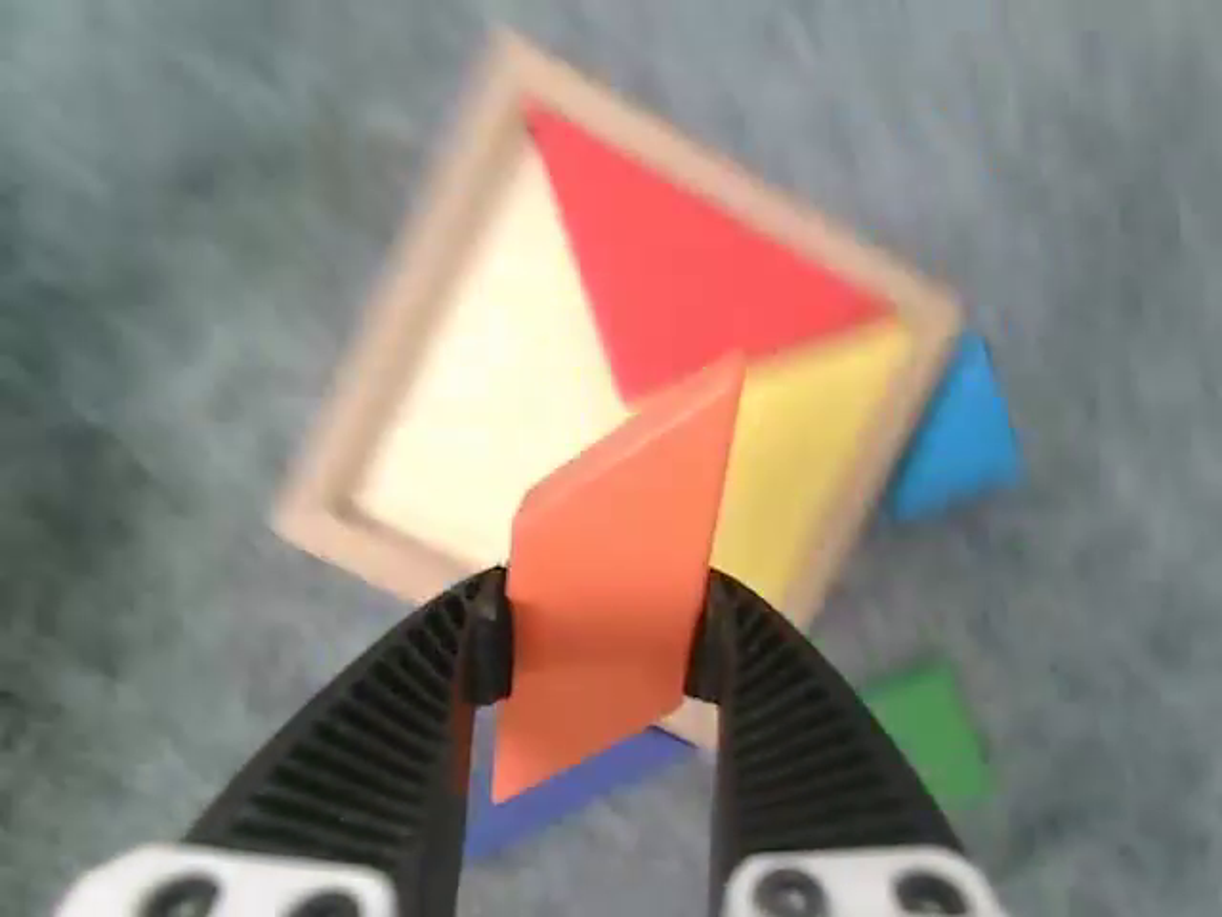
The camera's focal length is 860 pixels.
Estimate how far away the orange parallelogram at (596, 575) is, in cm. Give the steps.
Physical size ~ 2.8 cm
Edges: (508, 560), (701, 595)
Size in the image = sqrt((701 - 508)**2 + (595 - 560)**2) = 196 px
Depth = focal length * physical size / size in the image = 860 * 2.8 / 196 = 12.3 cm
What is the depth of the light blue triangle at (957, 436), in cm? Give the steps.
Physical size ~ 2.5 cm
Edges: (922, 420), (1019, 465)
Size in the image = sqrt((1019 - 922)**2 + (465 - 420)**2) = 107 px
Depth = focal length * physical size / size in the image = 860 * 2.5 / 107 = 20.1 cm
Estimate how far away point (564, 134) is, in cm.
19.5
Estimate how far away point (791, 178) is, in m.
0.207
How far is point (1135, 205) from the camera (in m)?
0.213
